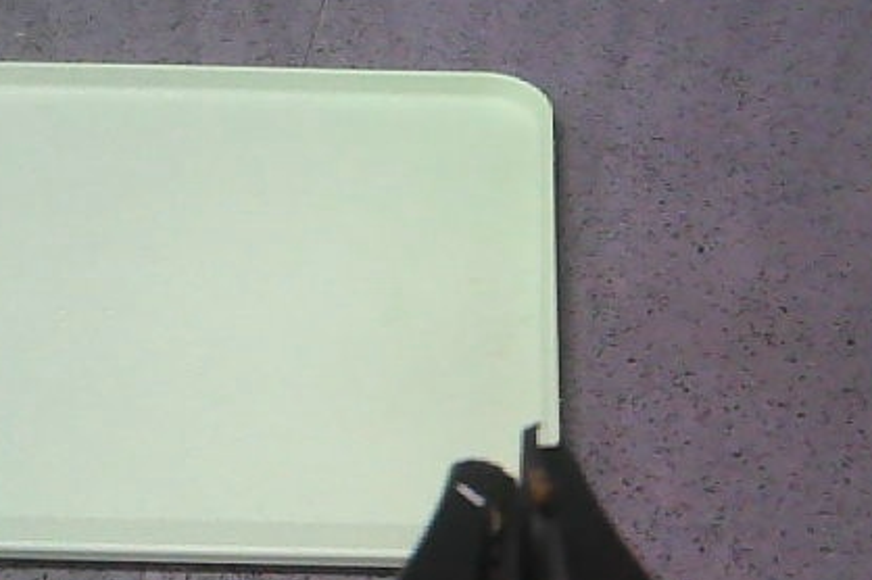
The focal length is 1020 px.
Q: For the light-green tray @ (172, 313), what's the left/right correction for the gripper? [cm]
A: 12.7 centimetres left.
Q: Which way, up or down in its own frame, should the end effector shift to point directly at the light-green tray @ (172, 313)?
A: Down.
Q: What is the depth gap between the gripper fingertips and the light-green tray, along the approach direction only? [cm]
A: 25.6 centimetres.
